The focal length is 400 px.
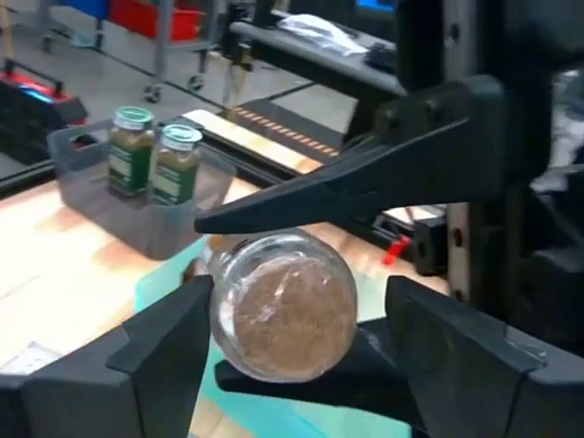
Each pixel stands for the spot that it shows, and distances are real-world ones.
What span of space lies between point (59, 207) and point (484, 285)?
1.579 ft

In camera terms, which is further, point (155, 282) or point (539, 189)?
point (155, 282)

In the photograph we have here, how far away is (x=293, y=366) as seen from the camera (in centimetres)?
9.0

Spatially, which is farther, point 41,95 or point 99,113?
point 99,113

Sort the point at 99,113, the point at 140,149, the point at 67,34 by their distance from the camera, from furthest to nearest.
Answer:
the point at 67,34 > the point at 99,113 > the point at 140,149

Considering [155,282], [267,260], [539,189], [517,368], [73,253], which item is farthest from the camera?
[73,253]

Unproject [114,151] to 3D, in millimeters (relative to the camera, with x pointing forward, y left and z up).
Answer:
(481, 223, 85)

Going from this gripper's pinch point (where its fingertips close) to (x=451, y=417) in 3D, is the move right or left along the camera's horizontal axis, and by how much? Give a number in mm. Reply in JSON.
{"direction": "right", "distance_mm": 28}

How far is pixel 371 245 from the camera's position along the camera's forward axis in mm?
587

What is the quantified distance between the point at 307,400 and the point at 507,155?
0.084 metres

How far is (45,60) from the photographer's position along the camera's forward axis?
2.999 metres

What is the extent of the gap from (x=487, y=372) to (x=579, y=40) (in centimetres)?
7.7

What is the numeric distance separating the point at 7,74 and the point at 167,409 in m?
2.223

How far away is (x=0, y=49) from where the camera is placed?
2914mm

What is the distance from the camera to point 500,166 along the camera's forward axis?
0.101 metres

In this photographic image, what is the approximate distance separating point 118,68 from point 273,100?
135.8 cm

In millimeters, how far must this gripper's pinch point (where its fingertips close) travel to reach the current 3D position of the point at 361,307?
343

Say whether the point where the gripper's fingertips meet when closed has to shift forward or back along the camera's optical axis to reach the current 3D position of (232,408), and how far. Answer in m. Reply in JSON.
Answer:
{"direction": "forward", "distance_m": 0.199}

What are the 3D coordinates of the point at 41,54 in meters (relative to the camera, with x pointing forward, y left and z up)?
(3.090, 2.056, 1.357)

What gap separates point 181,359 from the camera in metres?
0.078

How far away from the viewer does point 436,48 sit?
140 mm

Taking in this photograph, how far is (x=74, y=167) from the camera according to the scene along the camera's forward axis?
0.472 m

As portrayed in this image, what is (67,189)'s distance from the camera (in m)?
0.452

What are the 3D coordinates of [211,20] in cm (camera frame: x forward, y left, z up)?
(320.6, 66.9, 163.8)

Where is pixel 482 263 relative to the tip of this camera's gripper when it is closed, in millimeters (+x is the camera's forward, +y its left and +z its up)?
(12, -55, 7)

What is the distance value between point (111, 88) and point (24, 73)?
120.4 cm

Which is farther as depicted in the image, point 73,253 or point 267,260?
point 73,253
